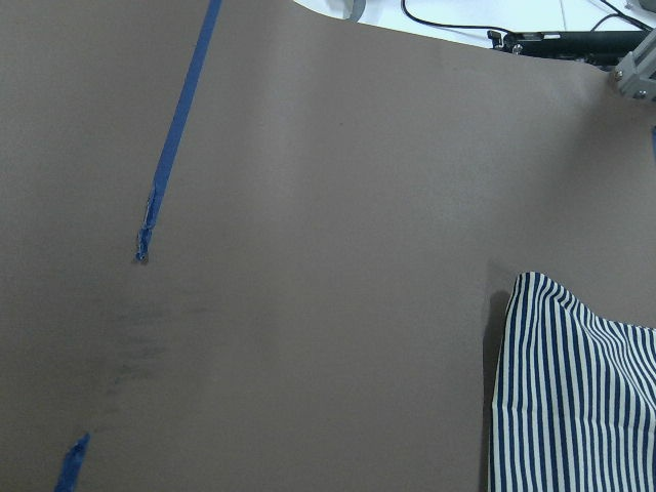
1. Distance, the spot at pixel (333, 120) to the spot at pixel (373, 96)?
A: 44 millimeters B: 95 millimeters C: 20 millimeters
A
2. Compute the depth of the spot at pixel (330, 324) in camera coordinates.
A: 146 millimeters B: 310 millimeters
B
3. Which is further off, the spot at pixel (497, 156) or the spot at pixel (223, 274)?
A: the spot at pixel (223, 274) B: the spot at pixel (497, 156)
B
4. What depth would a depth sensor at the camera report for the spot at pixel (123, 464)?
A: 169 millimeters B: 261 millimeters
B
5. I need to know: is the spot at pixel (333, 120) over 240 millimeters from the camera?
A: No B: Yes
B
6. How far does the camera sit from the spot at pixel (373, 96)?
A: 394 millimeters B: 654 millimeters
A
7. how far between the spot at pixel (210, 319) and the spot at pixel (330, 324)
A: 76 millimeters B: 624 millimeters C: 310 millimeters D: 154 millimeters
A
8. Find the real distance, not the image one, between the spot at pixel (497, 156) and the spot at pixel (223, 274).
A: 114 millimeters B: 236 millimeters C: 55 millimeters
B
